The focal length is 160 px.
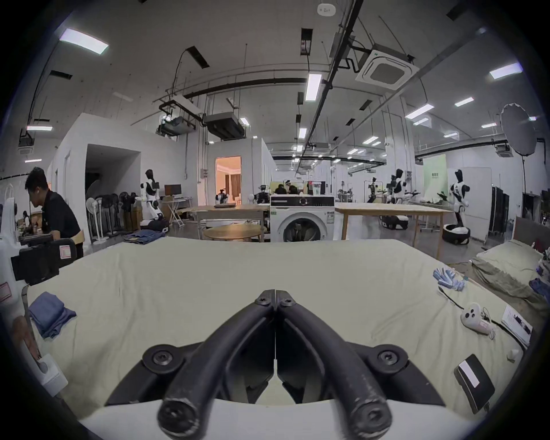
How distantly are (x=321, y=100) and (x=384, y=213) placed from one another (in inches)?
164.68

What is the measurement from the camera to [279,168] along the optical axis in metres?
8.196

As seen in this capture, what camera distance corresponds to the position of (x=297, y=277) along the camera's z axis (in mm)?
569

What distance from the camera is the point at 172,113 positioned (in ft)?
12.985

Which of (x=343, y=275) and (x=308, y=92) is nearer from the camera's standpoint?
(x=343, y=275)

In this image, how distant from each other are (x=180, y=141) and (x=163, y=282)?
6752 mm

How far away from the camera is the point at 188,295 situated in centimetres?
42.4

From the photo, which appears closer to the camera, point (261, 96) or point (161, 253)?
point (161, 253)

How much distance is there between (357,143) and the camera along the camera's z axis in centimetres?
716.8

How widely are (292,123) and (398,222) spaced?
23.912ft

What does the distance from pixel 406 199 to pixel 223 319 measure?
14.919ft

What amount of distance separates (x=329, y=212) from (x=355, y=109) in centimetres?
814.5

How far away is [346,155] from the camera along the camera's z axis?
24.280ft

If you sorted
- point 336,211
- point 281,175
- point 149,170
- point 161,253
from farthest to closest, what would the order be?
point 281,175 → point 149,170 → point 336,211 → point 161,253

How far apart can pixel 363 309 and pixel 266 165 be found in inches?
287.37

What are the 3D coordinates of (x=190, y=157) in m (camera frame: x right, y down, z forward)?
(-3.270, -2.390, 5.437)

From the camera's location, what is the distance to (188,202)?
5.590 meters

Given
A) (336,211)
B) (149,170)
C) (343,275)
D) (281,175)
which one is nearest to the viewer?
(343,275)

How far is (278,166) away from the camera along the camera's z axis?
8194mm

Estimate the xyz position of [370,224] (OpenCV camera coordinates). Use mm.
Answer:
(2939, 144, 4482)

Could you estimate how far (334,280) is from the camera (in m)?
0.532

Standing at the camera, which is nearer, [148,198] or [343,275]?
[343,275]

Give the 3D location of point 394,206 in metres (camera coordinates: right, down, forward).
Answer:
(1.414, -0.162, 1.594)
